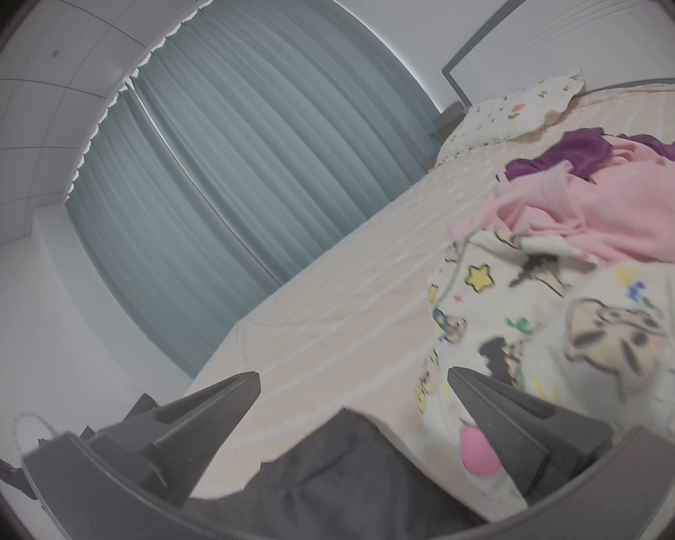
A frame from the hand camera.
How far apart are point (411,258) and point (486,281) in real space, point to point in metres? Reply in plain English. Close to 0.23 m.
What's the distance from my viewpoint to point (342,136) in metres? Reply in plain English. About 1.22 m.
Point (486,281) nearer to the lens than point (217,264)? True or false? true
